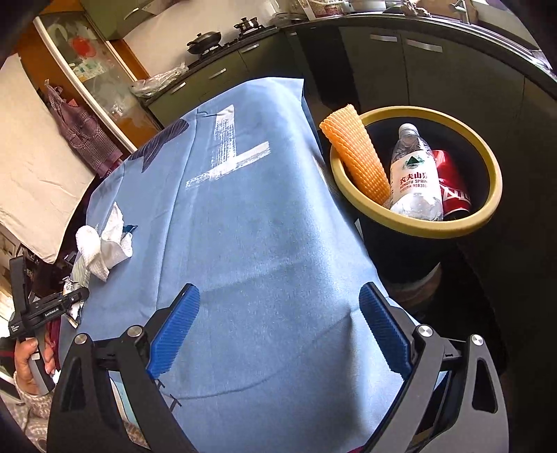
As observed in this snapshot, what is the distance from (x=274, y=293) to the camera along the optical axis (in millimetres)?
135

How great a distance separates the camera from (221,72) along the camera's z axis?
1.312 metres

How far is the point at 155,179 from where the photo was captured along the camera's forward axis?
324 mm

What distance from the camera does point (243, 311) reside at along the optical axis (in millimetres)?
137

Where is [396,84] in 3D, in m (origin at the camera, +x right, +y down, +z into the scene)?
(0.422, -0.506, 0.529)

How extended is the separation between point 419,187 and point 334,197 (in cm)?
9.4

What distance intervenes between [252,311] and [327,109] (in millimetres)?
1675

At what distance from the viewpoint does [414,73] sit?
401 mm

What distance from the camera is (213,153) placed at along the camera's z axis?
0.276 metres

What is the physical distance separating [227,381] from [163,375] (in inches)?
2.62

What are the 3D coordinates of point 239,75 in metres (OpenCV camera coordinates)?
(-0.284, -1.232, 1.372)

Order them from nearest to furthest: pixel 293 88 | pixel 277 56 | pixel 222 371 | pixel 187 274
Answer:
1. pixel 222 371
2. pixel 187 274
3. pixel 293 88
4. pixel 277 56

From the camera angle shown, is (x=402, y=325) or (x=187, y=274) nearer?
(x=402, y=325)

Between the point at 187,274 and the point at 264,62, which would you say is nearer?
the point at 187,274

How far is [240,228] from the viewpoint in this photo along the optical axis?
178mm

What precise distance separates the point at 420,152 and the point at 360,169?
0.264ft

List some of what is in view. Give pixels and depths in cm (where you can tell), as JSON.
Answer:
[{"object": "clear plastic water bottle", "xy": [414, 178]}, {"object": "orange ribbed foam sleeve", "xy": [359, 153], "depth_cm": 23.7}, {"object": "red drink can", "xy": [453, 188], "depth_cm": 20.7}]

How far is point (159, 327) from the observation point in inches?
2.84
